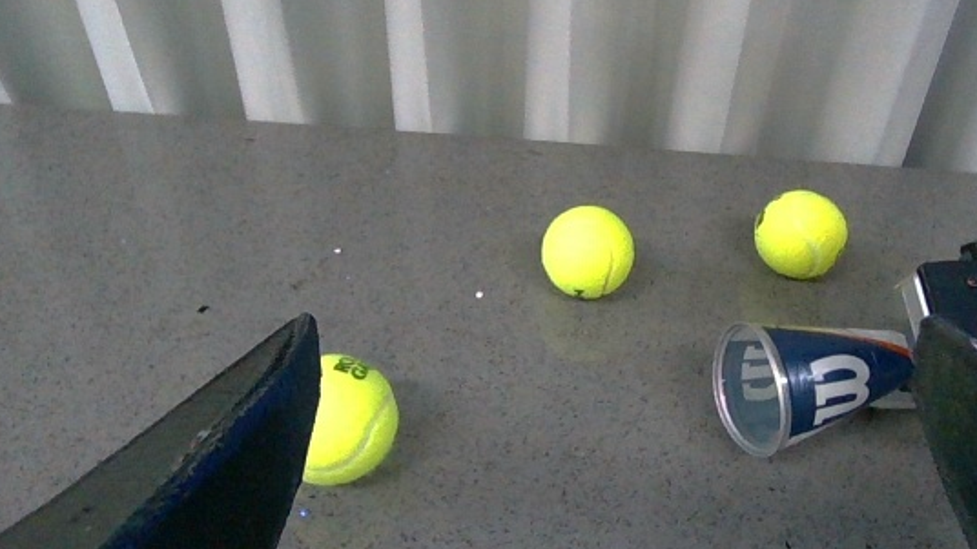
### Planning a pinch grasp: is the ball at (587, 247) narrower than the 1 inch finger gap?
No.

